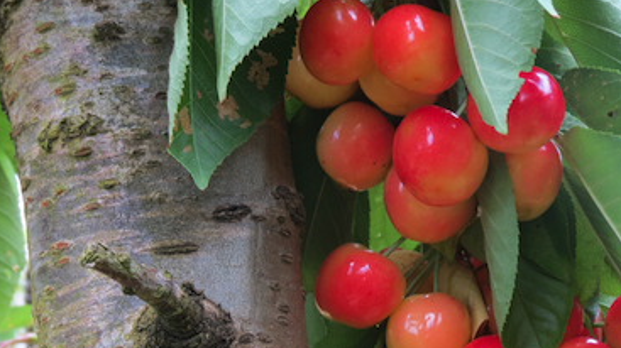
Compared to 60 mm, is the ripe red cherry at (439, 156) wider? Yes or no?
No.

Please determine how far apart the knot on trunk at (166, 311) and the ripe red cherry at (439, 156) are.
Around 74 mm.

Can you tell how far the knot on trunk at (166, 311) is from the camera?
Maybe 270 mm.

